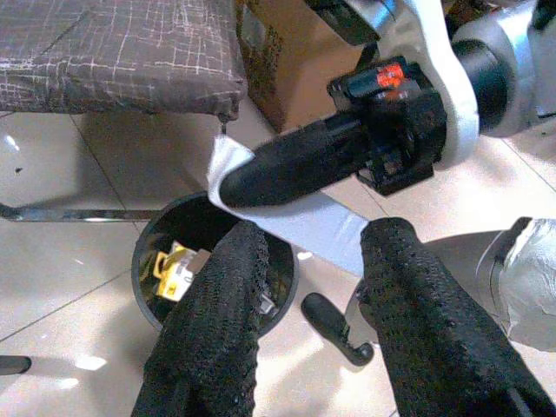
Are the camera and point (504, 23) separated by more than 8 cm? Yes
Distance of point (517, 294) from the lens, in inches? 10.1 in
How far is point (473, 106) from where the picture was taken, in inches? 5.5 in
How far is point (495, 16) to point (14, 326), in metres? 0.829 m
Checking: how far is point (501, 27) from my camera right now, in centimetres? 14.7 cm
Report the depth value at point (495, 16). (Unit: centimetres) 15.2 cm
